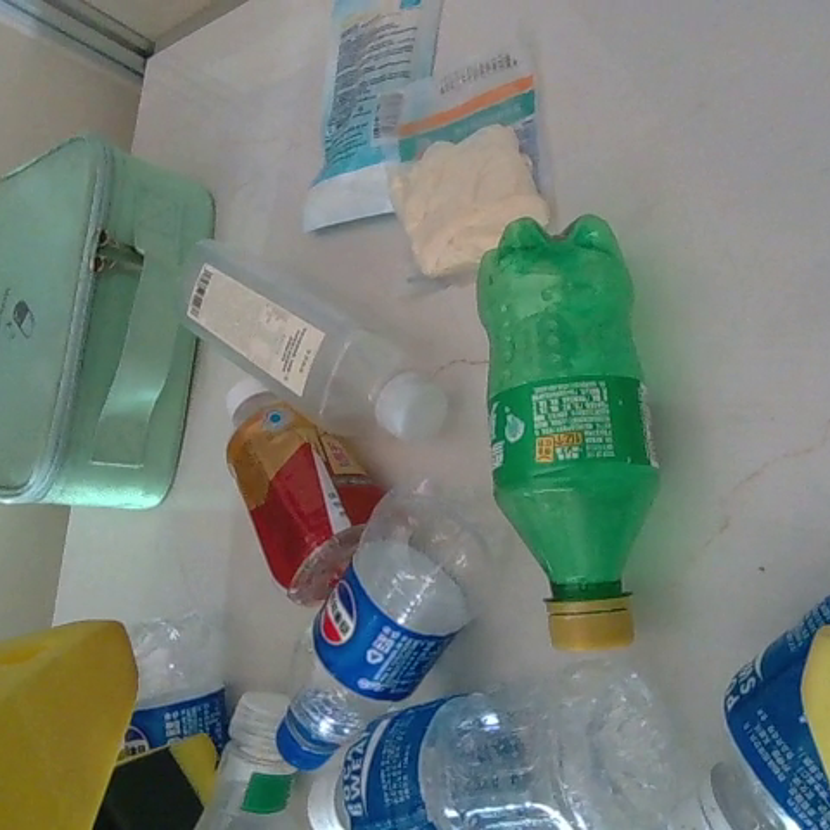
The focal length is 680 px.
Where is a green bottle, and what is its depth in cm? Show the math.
Pixel: (576, 471)
Edge pixels: (554, 236), (591, 650)
Size in the image = sqrt((591 - 554)**2 + (650 - 236)**2) = 416 px
True size ~ 14.8 cm
Distance = focal length * true size / size in the image = 680 * 14.8 / 416 = 24.2 cm
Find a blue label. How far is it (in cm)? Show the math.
Pixel: (381, 657)
Edge pixels: (322, 609), (425, 676)
Size in the image = sqrt((425 - 322)**2 + (676 - 609)**2) = 123 px
True size ~ 5.2 cm
Distance = focal length * true size / size in the image = 680 * 5.2 / 123 = 28.7 cm
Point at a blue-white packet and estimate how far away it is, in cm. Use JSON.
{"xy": [384, 38], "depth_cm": 39.1}
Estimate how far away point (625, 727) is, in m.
0.226
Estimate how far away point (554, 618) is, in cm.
24.3
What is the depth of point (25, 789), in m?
0.073
